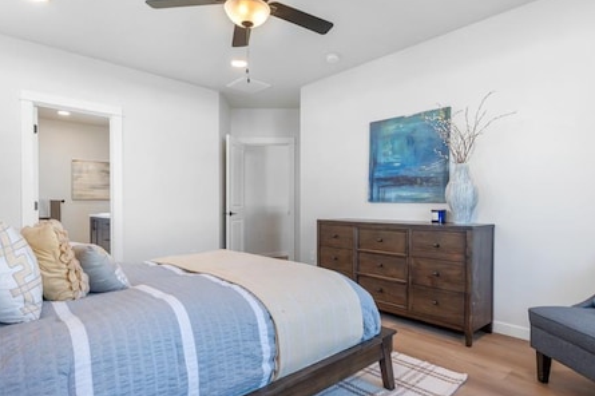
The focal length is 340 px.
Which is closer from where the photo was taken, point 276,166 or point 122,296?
point 122,296

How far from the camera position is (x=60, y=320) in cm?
111

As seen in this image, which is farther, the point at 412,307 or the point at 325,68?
the point at 325,68

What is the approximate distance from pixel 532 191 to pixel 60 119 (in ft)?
21.3

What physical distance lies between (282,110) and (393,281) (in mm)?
3644

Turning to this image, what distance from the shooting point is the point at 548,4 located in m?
2.58

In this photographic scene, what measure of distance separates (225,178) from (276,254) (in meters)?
1.93

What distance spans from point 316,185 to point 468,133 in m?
1.87

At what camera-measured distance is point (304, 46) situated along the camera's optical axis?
11.0 feet

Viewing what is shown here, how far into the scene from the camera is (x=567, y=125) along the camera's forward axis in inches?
96.9

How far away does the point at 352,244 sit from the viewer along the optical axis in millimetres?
3181

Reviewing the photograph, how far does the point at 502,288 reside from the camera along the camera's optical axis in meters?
2.76

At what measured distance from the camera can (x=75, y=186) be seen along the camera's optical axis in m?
5.80

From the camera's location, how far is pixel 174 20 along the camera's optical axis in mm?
2889

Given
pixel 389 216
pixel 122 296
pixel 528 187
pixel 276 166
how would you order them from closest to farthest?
pixel 122 296, pixel 528 187, pixel 389 216, pixel 276 166

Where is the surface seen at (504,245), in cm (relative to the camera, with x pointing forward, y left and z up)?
(275, -168, -39)

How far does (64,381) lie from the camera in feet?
3.00

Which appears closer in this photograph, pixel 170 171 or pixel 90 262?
pixel 90 262

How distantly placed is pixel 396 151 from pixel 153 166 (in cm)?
278

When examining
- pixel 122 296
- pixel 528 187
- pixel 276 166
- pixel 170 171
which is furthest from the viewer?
pixel 276 166

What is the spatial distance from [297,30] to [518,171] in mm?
2162

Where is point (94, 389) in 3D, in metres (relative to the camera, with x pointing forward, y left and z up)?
(0.95, 0.58, -0.55)

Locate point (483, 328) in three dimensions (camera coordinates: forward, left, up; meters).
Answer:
(2.81, -1.56, -1.10)
